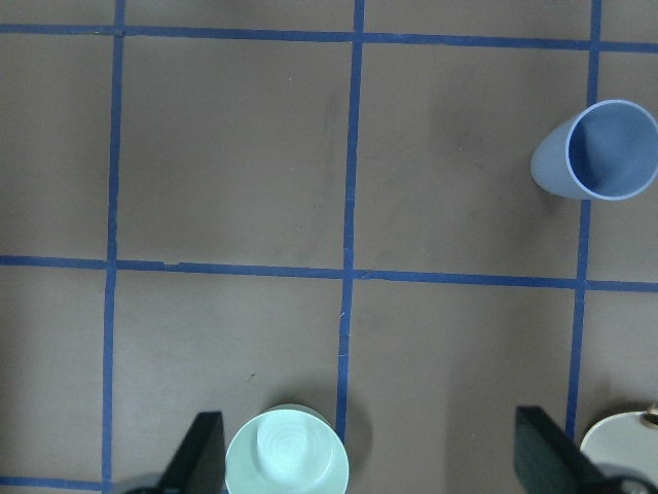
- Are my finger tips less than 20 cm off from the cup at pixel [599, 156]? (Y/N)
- N.
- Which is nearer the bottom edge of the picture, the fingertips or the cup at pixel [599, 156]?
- The fingertips.
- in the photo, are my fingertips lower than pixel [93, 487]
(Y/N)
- N.
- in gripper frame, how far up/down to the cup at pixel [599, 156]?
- 11.4 cm up.
